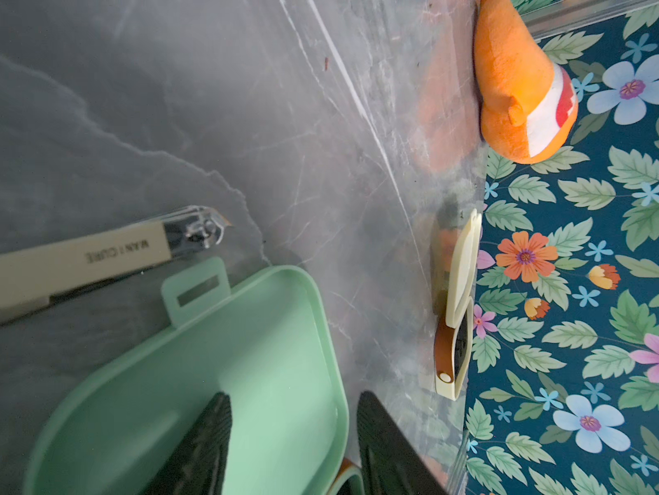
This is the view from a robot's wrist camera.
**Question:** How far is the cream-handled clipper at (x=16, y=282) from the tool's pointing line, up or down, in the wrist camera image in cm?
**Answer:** up 5.5

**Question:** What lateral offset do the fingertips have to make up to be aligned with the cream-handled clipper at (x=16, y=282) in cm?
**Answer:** left 6.2

